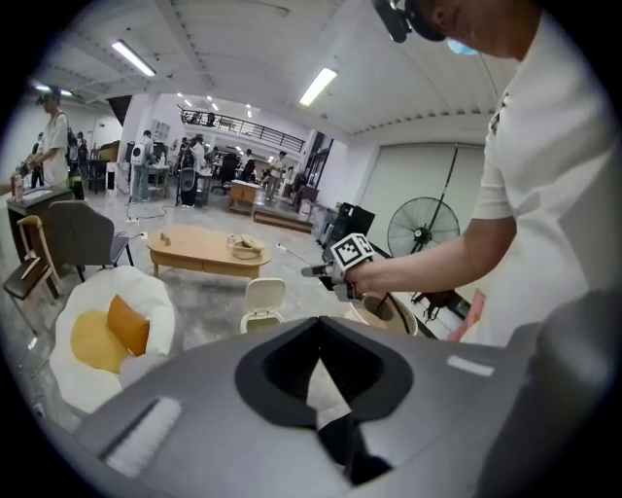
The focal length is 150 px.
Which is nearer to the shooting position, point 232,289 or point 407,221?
point 232,289

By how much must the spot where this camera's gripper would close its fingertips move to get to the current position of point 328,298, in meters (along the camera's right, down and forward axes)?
(0.174, 0.544, 1.542)

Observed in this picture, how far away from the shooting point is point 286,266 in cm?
195.5

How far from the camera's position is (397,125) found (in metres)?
2.13

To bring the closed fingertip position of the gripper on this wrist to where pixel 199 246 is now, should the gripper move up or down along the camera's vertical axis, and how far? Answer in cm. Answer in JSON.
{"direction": "up", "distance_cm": 5.7}

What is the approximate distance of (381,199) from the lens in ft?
9.07

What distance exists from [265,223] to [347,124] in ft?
10.41

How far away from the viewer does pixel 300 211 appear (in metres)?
4.02

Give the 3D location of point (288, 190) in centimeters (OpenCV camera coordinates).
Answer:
(-88.6, -200.2, 491.9)

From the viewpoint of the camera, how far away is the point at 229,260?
928 mm

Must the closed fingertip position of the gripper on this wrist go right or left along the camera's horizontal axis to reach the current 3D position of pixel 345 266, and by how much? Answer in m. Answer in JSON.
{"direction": "right", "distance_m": 0.066}

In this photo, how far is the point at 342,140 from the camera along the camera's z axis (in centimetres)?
352.7

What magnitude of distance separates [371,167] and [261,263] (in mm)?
3293

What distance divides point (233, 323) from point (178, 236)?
801mm

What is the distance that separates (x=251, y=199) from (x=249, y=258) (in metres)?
2.70

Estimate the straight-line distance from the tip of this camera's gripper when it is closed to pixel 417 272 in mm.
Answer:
269

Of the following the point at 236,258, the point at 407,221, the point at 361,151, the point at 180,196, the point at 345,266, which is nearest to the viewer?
the point at 345,266

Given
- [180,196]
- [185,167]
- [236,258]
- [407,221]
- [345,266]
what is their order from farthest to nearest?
[180,196]
[185,167]
[407,221]
[236,258]
[345,266]

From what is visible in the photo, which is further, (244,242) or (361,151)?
(361,151)

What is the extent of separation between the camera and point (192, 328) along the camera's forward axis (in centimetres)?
77.1

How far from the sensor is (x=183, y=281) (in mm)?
1072

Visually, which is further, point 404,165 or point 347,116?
point 347,116

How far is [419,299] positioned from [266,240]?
2.50 m

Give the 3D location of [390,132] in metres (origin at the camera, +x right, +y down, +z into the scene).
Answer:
(1.551, -2.313, 2.316)

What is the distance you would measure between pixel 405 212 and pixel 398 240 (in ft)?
1.08

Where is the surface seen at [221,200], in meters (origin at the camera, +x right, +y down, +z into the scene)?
(-2.407, -1.208, 3.369)

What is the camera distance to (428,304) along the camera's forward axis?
1.49 meters
